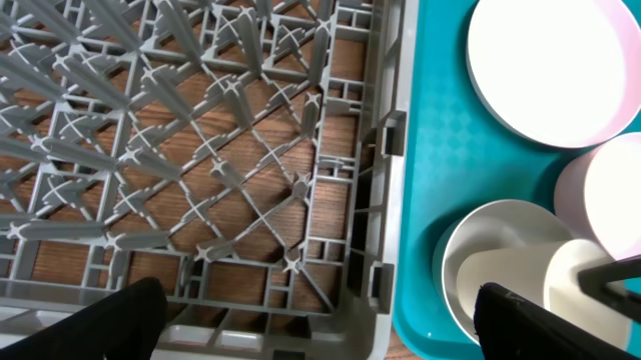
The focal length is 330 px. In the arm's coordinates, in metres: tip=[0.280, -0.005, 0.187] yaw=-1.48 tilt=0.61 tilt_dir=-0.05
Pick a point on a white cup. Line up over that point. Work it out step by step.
White cup: pixel (535, 270)
Spot straight below the gripper: (298, 252)
Offset right in the image ≈ 0.151 m
Offset up in the image ≈ -0.006 m
Image right, in the arm's axes = (cos(yaw), sin(yaw)) = (cos(-1.48), sin(-1.48)) = (0.091, -0.996)
Image up, in the arm's axes = (-sin(yaw), cos(yaw)) = (0.996, 0.091)
Move = offset right × image right + offset up × image up = 0.151 × (0.091, -0.996) + (-0.006) × (0.996, 0.091) = (0.008, -0.151) m
Goal = tip + move = (0.280, -0.005) + (0.008, -0.151) = (0.288, -0.156) m
Length of the move = √(0.008² + (-0.151)²) = 0.151 m
Already lined up (within 0.02 m)? 0.151 ≥ 0.02, so no
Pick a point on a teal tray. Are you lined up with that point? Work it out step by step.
Teal tray: pixel (475, 165)
Spot straight below the gripper: (298, 252)
Offset right in the image ≈ 0.167 m
Offset up in the image ≈ 0.082 m
Image right, in the arm's axes = (cos(yaw), sin(yaw)) = (cos(-1.48), sin(-1.48)) = (0.091, -0.996)
Image up, in the arm's axes = (-sin(yaw), cos(yaw)) = (0.996, 0.091)
Move = offset right × image right + offset up × image up = 0.167 × (0.091, -0.996) + 0.082 × (0.996, 0.091) = (0.097, -0.159) m
Goal = tip + move = (0.280, -0.005) + (0.097, -0.159) = (0.377, -0.164) m
Length of the move = √(0.097² + (-0.159)²) = 0.186 m
Lined up (within 0.02 m)? 0.186 ≥ 0.02, so no
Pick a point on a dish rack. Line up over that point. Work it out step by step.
Dish rack: pixel (65, 158)
Spot straight below the gripper: (298, 252)
Offset right in the image ≈ -0.155 m
Offset up in the image ≈ 0.062 m
Image right, in the arm's axes = (cos(yaw), sin(yaw)) = (cos(-1.48), sin(-1.48)) = (0.091, -0.996)
Image up, in the arm's axes = (-sin(yaw), cos(yaw)) = (0.996, 0.091)
Move = offset right × image right + offset up × image up = -0.155 × (0.091, -0.996) + 0.062 × (0.996, 0.091) = (0.048, 0.160) m
Goal = tip + move = (0.280, -0.005) + (0.048, 0.160) = (0.328, 0.155) m
Length of the move = √(0.048² + 0.160²) = 0.167 m
Already lined up (within 0.02 m)? 0.167 ≥ 0.02, so no
